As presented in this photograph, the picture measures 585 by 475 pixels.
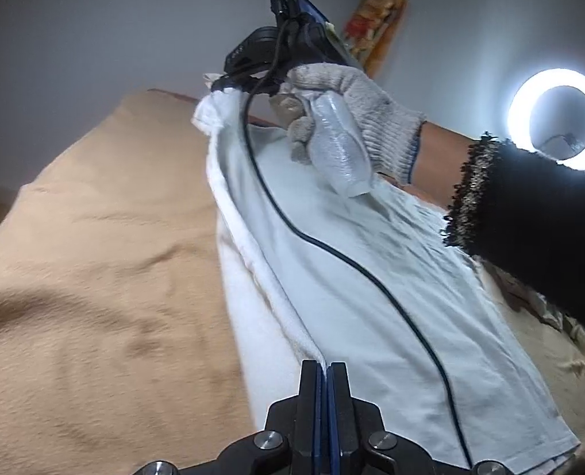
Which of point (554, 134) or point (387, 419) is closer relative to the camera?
point (387, 419)

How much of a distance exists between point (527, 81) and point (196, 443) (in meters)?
0.79

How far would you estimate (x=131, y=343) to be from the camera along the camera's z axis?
16.5 cm

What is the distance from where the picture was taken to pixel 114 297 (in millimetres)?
183

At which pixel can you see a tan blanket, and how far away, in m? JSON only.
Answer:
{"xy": [93, 281], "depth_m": 0.183}

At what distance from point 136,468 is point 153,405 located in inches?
1.34

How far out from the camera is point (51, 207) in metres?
0.21

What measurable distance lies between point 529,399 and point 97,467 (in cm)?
36.5

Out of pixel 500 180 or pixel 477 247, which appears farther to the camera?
pixel 477 247

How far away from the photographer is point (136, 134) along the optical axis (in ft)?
1.18

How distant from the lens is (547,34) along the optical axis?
538 mm

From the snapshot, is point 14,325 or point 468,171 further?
point 468,171

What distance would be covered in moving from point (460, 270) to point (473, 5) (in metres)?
0.54

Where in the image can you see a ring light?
(560, 113)

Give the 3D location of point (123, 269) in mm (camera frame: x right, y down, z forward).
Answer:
(-106, 18, 202)

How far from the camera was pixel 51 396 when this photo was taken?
0.12 metres

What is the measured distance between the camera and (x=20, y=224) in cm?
18.9

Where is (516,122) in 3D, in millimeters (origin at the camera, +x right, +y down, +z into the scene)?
(468, -261, 613)

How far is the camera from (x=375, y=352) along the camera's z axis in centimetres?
23.6

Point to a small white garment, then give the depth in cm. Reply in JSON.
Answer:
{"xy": [357, 281], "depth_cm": 30.0}
